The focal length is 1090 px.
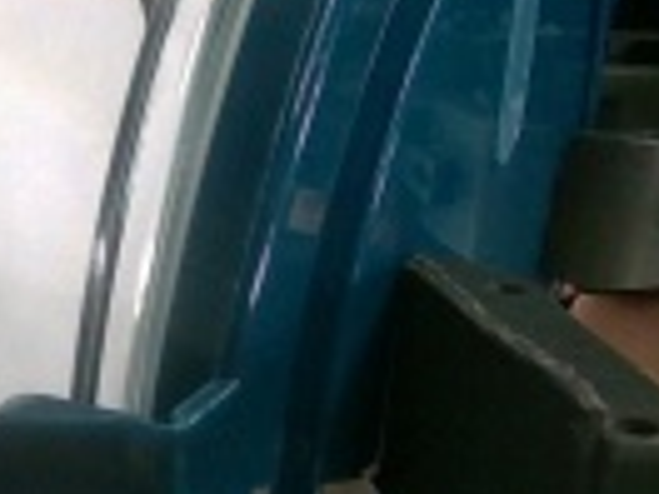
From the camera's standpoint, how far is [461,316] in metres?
0.104

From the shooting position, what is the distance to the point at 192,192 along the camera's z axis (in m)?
0.089

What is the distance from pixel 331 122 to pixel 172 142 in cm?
1.4

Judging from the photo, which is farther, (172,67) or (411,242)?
(411,242)

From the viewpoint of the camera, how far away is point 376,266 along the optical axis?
0.110 meters

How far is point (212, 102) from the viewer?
9.0 centimetres

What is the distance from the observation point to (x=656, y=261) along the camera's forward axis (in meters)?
0.184

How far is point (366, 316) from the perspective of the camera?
0.362ft

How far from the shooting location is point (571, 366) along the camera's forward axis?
93mm

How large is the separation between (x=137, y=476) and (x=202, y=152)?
0.088 ft

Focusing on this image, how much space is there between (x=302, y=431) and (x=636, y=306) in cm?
16.3

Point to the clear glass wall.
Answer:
(12, 142)

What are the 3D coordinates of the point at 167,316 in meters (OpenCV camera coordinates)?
(-0.013, 0.006, 0.089)

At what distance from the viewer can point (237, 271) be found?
0.089 m

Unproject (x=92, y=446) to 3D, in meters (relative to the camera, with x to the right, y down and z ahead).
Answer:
(-0.018, 0.015, 0.081)
